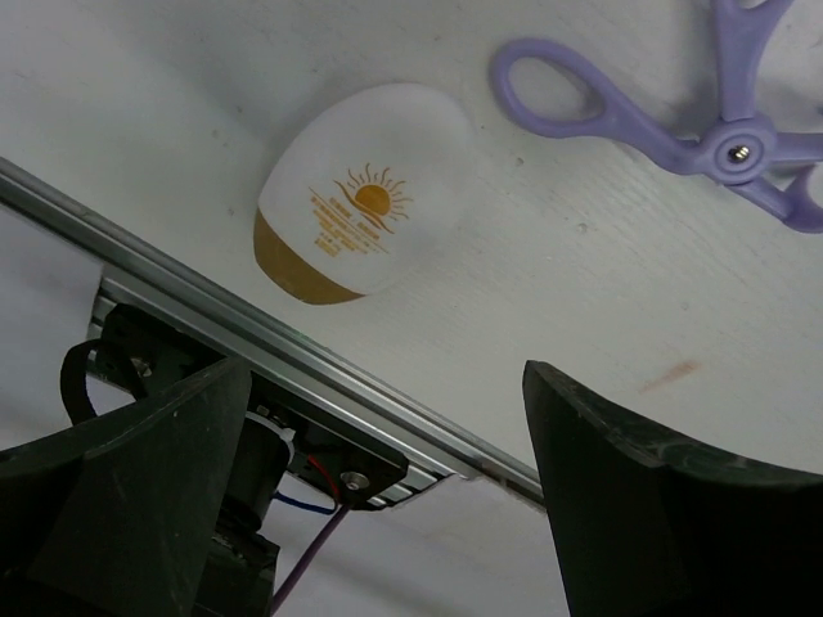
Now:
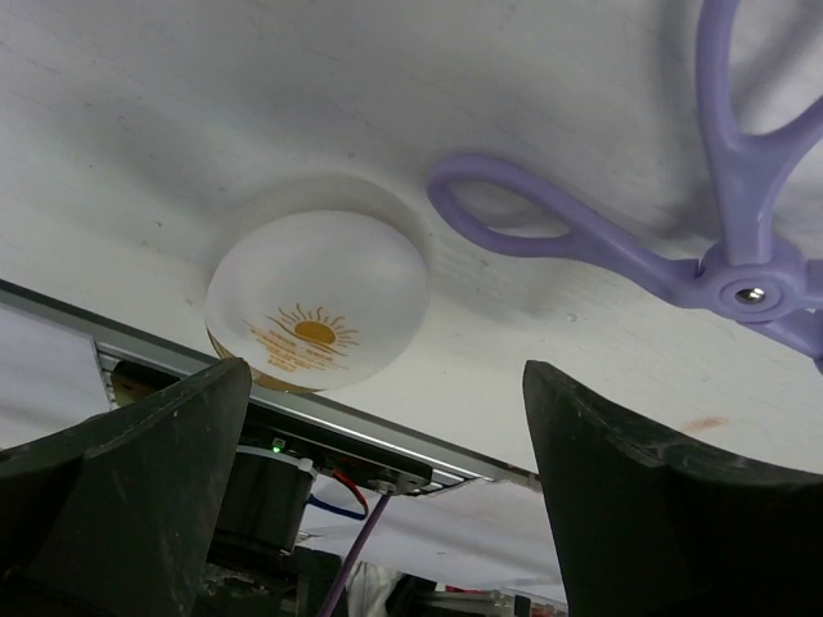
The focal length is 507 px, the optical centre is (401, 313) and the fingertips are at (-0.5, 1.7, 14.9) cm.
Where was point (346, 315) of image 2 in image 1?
[408, 179]
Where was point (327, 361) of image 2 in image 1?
[373, 240]
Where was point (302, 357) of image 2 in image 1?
[351, 234]
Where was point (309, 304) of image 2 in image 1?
[377, 164]
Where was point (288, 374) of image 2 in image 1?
[330, 260]
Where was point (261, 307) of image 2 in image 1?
[331, 171]
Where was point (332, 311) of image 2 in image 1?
[396, 174]
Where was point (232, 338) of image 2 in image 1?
[286, 214]
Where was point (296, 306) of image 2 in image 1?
[365, 167]
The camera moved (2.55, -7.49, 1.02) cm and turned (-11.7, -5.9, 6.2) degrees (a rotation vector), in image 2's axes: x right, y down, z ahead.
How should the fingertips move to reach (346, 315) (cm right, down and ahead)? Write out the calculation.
Same point in image 1: (408, 179)
Lens distortion: small
Corrected for the turn = (408, 179) rotated by (11.7, 5.9, -6.2) degrees = (441, 56)
Disparity in y = 56 - 315 = -259 px
Pixels from centre = 56 - 313 = -257 px
Depth = (focal length · move down - pixels from centre · move ahead) / disparity = (507 · (-7.49) - (-257) · 1.02) / (-259) = (-3797.43 - (-262.14)) / (-259) = -3535.29 / (-259) = 13.6 cm
Right of the camera = (x - centre x) · depth / focal length = (346 - 401) · 13.6 / 507 = -1.5 cm
Down from the camera = (y - centre y) · depth / focal length = (315 - 313) · 13.6 / 507 = 0.1 cm
From the fingertips = (right, down, depth) - fingertips = (-1.5, 0.1, 13.6) - (-0.5, 1.7, 14.9) = (-1.0, -1.6, -1.3) cm
Between the fingers? no
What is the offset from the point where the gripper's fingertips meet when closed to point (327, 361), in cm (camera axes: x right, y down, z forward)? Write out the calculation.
Same point in image 1: (373, 240)
Lens distortion: small
Corrected for the turn = (373, 240) rotated by (11.7, 5.9, -6.2) degrees = (411, 131)
Disparity in y = 131 - 361 = -230 px
Pixels from centre = 131 - 313 = -182 px
Depth = (focal length · move down - pixels from centre · move ahead) / disparity = (507 · (-7.49) - (-182) · 1.02) / (-230) = (-3797.43 - (-185.64)) / (-230) = -3611.79 / (-230) = 15.7 cm
Right of the camera = (x - centre x) · depth / focal length = (327 - 401) · 15.7 / 507 = -2.3 cm
Down from the camera = (y - centre y) · depth / focal length = (361 - 313) · 15.7 / 507 = 1.5 cm
From the fingertips = (right, down, depth) - fingertips = (-2.3, 1.5, 15.7) - (-0.5, 1.7, 14.9) = (-1.8, -0.2, 0.8) cm
Between the fingers? maybe
